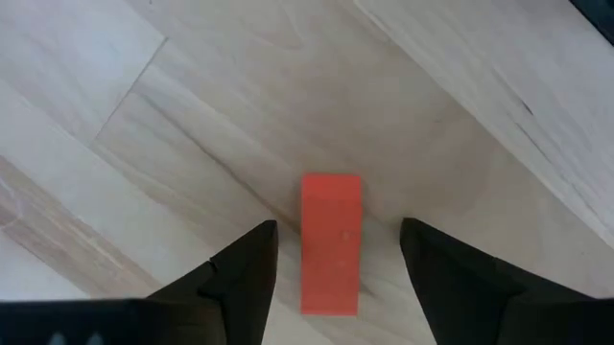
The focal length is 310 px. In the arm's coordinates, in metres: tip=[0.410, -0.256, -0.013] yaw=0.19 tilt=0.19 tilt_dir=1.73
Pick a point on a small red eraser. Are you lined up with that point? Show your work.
Small red eraser: pixel (330, 243)
Spot straight below the gripper: (338, 229)
Error right in the image ≈ -0.005 m
Error up in the image ≈ 0.002 m
Image right, in the arm's axes = (cos(yaw), sin(yaw)) = (cos(0.19), sin(0.19)) = (0.982, 0.189)
Image up, in the arm's axes = (-sin(yaw), cos(yaw)) = (-0.189, 0.982)
Move = error right × image right + error up × image up = -0.005 × (0.982, 0.189) + 0.002 × (-0.189, 0.982) = (-0.005, 0.001) m
New position = tip + move = (0.410, -0.256) + (-0.005, 0.001) = (0.405, -0.255) m
Distance to move = √((-0.005)² + 0.001²) = 0.005 m
Lined up (within 0.02 m)? 0.005 < 0.02, so yes
